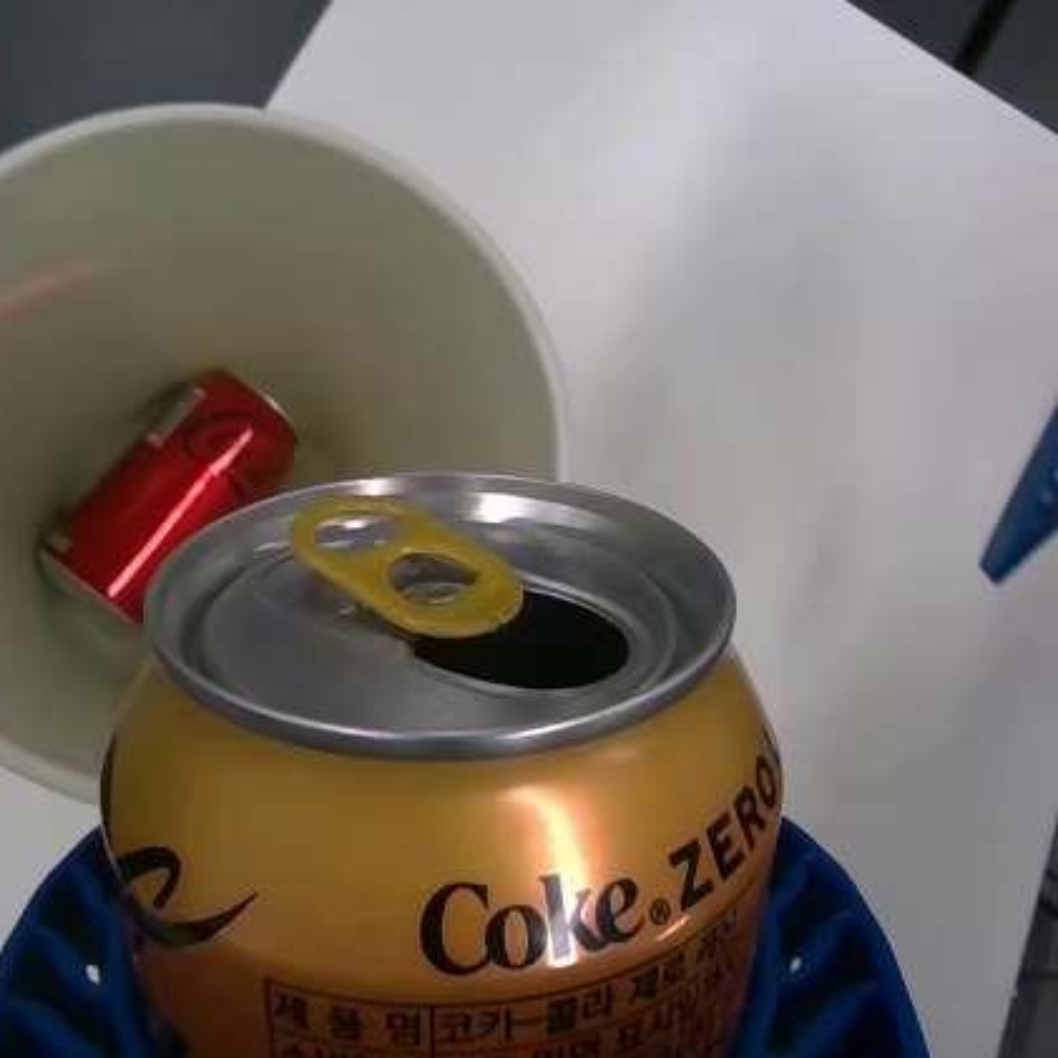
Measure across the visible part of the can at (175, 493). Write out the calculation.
True span ≈ 12.0 cm
Edge pixels: (83, 597), (264, 395)
Span in pixels = sqrt((264 - 83)^2 + (597 - 395)^2) = 271 px
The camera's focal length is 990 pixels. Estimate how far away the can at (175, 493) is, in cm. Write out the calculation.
Distance = focal length * true span / span in pixels = 990 * 12.0 / 271 = 43.8 cm
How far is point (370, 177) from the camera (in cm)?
30.9
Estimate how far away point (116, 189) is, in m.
0.312
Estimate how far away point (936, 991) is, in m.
0.549
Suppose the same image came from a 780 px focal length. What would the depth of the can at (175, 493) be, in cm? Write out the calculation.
Distance = focal length * true span / span in pixels = 780 * 12.0 / 271 = 34.5 cm
